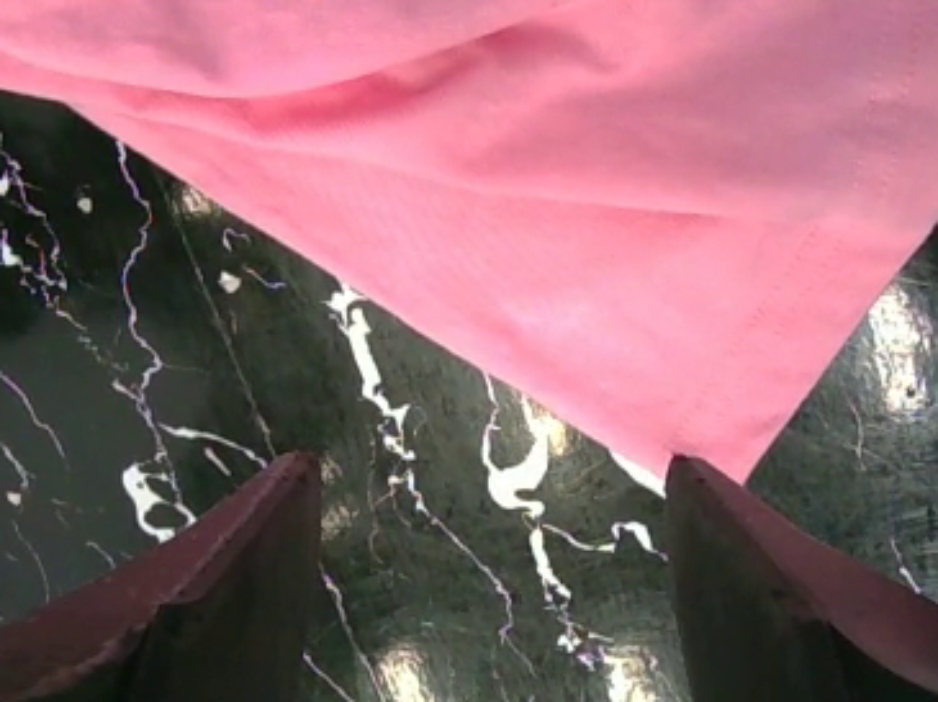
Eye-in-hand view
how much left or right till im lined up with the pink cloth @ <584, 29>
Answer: right 2.1 cm
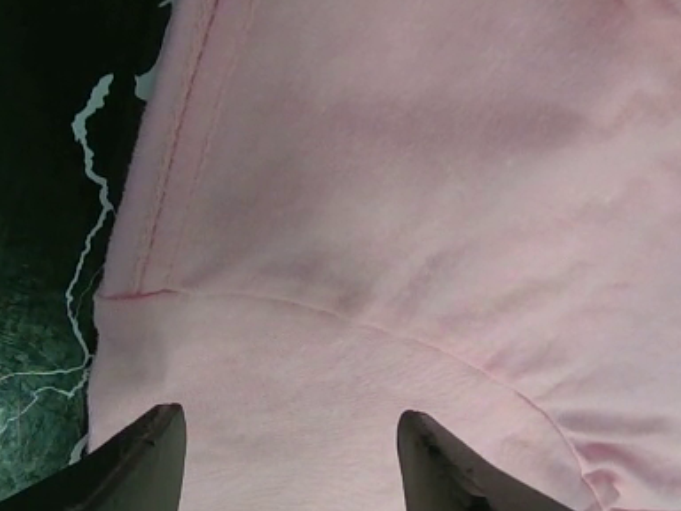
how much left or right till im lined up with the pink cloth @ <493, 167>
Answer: right 4.6 cm
